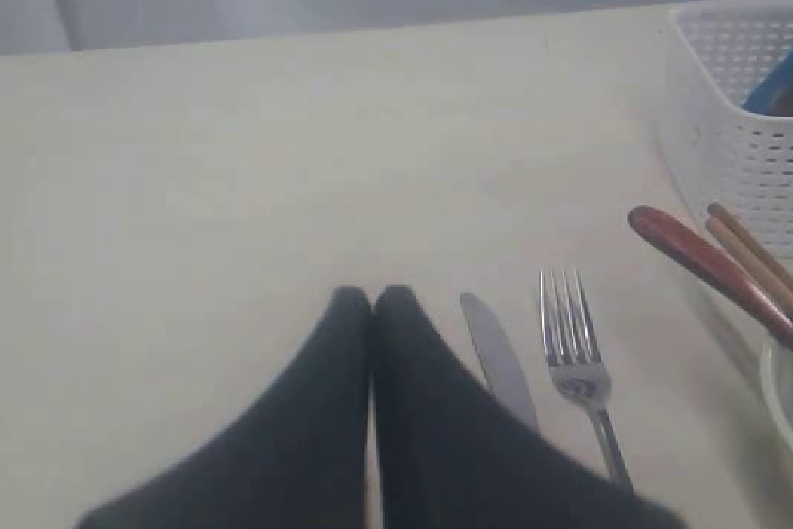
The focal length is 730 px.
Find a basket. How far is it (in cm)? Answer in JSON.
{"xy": [781, 170], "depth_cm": 38.0}
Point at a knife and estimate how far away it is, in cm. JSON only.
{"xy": [496, 355], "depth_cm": 35.2}
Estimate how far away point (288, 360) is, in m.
0.357
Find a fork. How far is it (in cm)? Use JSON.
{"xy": [576, 366], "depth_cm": 34.2}
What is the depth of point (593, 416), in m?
0.321
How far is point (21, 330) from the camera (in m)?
0.382
